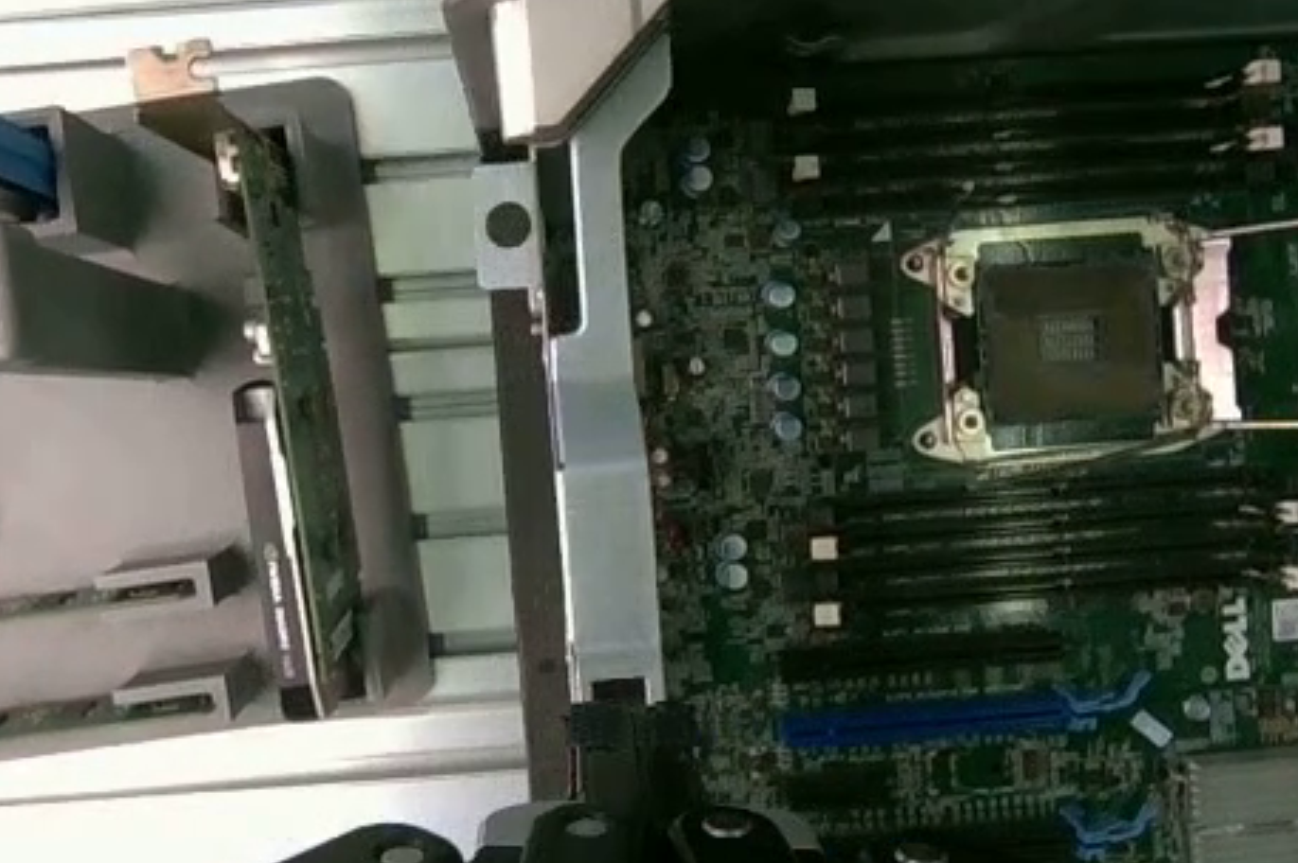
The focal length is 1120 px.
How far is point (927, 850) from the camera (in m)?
0.103
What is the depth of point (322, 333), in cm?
34.8
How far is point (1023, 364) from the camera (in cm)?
35.2
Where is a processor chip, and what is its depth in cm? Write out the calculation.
Pixel: (1072, 353)
Edge pixels: (982, 345), (1160, 335)
Apparent size = sqrt((1160 - 982)^2 + (345 - 335)^2) = 178 px
Actual size ≈ 5.7 cm
Depth = focal length * actual size / apparent size = 1120 * 5.7 / 178 = 35.9 cm
